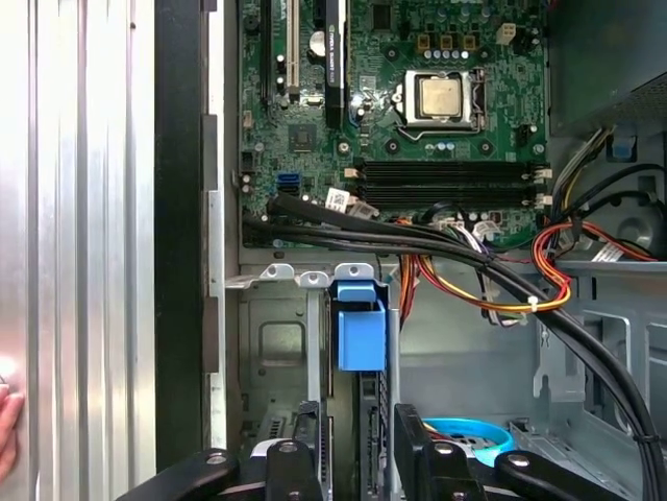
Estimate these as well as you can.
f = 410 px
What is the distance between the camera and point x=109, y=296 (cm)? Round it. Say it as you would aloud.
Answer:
thirty-four centimetres
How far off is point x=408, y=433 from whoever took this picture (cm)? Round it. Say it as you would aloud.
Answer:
twelve centimetres
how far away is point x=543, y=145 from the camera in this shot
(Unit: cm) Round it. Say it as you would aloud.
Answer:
thirty-three centimetres
